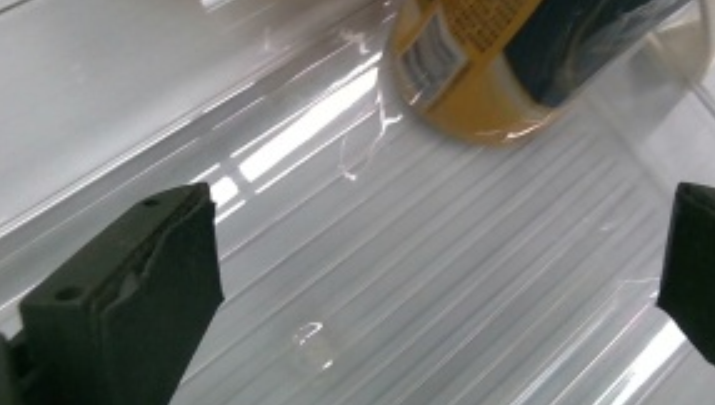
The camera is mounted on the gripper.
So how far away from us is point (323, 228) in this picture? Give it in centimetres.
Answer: about 16.2 centimetres
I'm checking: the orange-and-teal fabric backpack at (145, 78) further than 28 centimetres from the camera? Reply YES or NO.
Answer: I'd need a view that shows the orange-and-teal fabric backpack, and this one doesn't.
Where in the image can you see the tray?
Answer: (268, 238)
